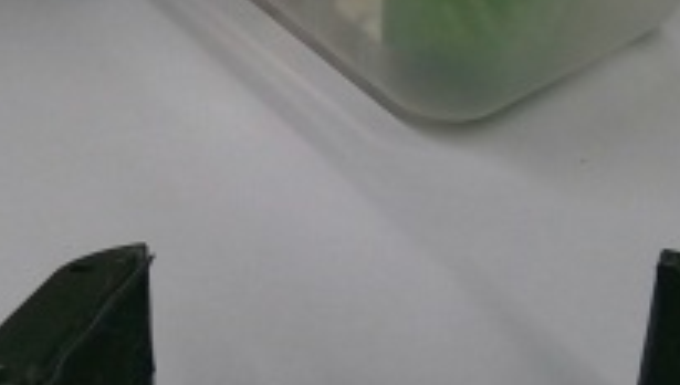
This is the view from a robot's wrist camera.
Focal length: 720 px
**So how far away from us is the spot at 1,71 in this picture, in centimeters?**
20.8 centimeters

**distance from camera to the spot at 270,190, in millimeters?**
185 millimeters

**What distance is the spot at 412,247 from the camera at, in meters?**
0.178 meters

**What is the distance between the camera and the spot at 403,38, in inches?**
7.5 inches

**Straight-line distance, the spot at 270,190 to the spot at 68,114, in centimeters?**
6.1 centimeters

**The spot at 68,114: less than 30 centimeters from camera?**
yes

